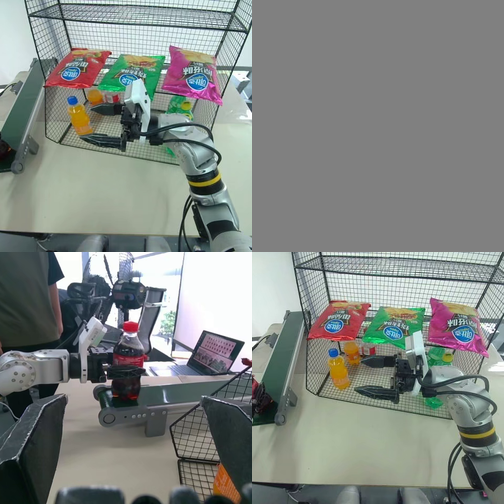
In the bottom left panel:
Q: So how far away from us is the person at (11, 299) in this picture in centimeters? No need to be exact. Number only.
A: 88
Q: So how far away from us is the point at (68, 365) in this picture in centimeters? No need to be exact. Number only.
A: 36
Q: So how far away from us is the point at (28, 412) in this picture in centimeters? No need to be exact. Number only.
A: 7
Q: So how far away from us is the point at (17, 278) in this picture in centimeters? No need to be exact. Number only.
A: 87
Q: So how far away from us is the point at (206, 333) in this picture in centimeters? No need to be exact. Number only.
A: 111
